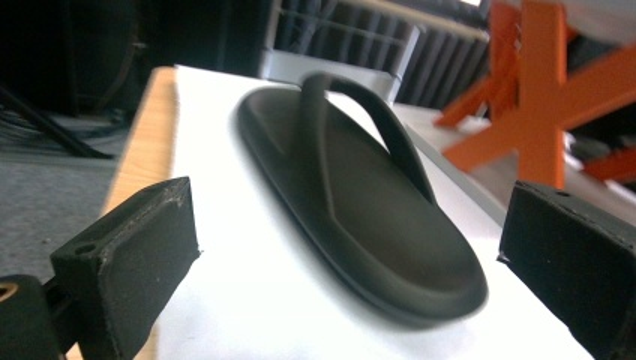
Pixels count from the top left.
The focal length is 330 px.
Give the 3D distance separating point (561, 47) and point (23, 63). 67 in
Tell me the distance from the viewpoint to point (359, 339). 6 in
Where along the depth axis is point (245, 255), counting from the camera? 7 in
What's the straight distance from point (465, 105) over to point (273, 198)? 12 in
